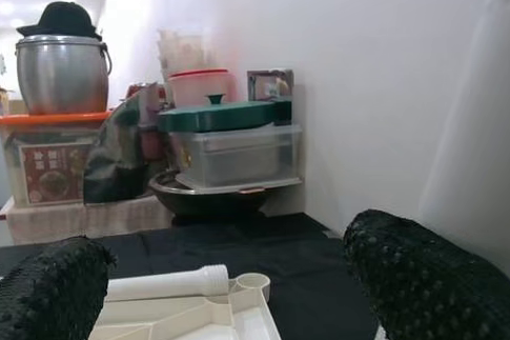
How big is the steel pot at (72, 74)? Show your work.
Real span ≈ 22.7 cm
Edge pixels: (18, 74), (108, 74)
Span in the image = 108 − 18 = 90 px
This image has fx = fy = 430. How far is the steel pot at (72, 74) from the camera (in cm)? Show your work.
Depth = focal length × real span / span in the image = 430 × 22.7 / 90 = 108.5 cm
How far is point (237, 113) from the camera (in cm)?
93.0
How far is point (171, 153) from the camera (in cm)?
114.0
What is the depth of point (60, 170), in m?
1.084
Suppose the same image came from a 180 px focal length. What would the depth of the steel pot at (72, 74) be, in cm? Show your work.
Depth = focal length × real span / span in the image = 180 × 22.7 / 90 = 45.4 cm
